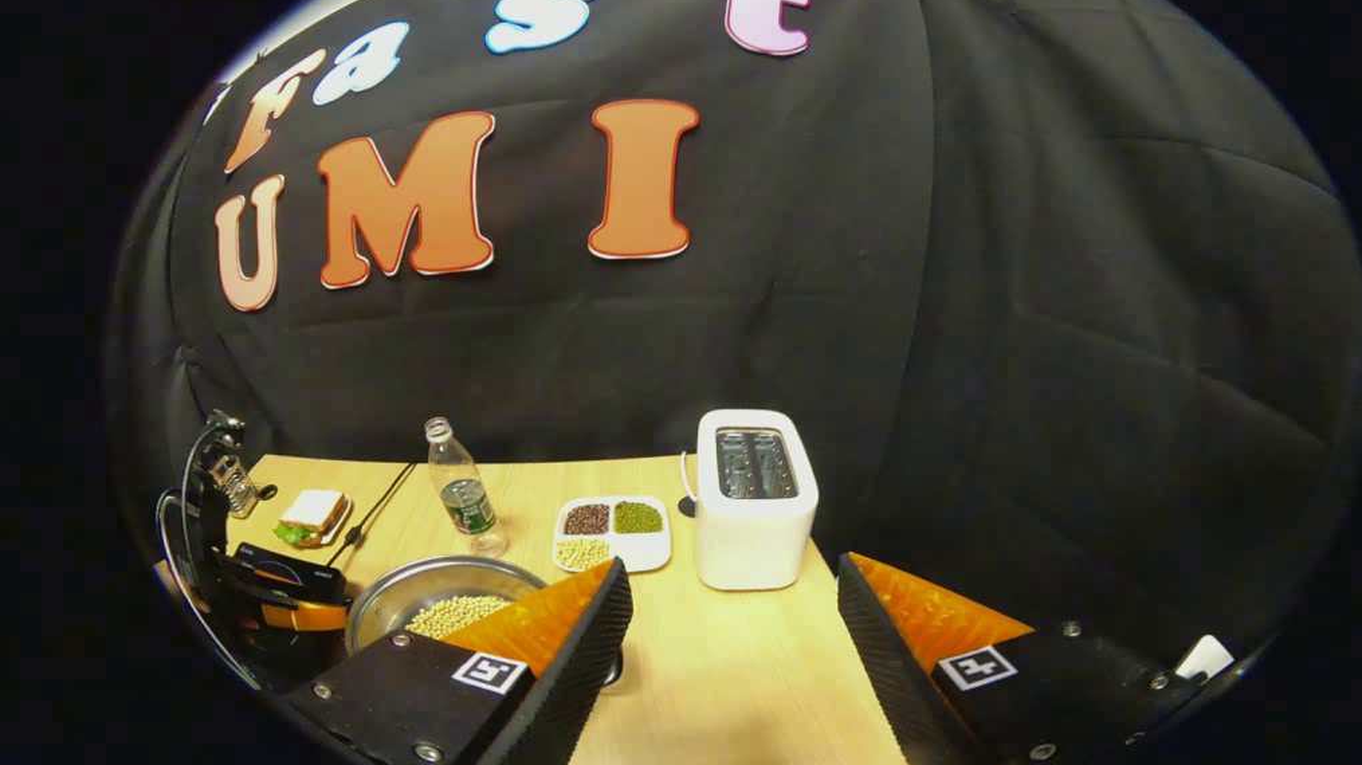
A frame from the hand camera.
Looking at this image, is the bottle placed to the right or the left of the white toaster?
Left
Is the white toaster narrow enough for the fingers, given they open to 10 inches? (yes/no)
Yes
